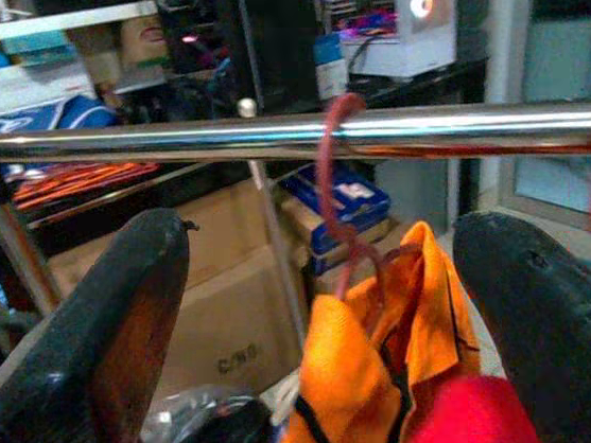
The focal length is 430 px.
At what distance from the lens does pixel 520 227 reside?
0.086 metres

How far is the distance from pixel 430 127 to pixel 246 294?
2.923 ft

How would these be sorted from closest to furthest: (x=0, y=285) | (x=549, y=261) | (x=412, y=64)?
(x=549, y=261)
(x=0, y=285)
(x=412, y=64)

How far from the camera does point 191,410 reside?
0.986m

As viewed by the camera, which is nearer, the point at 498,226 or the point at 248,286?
the point at 498,226

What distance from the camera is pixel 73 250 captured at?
0.819m

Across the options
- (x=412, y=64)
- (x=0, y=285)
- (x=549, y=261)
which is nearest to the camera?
(x=549, y=261)

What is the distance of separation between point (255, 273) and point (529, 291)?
941mm

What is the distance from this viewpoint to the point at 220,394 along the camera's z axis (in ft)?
3.375

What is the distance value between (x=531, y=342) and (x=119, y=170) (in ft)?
2.846

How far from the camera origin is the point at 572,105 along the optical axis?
138 mm

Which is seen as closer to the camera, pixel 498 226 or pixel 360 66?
pixel 498 226

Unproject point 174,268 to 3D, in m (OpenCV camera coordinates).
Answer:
(-0.024, 0.009, 0.086)

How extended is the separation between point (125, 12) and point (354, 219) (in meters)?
0.805

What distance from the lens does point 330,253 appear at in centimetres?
107.4

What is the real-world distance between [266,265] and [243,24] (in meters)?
0.525

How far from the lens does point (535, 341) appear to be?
0.073 metres

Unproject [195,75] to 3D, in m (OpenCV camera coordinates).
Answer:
(-0.239, -0.351, 1.025)

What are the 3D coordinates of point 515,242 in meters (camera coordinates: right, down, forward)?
(0.042, 0.004, 0.082)

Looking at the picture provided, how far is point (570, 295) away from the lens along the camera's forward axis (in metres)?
0.067

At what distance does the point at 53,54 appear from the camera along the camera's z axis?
110.6 cm

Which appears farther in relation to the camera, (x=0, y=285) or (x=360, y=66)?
(x=360, y=66)

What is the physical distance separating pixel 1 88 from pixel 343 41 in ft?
2.902
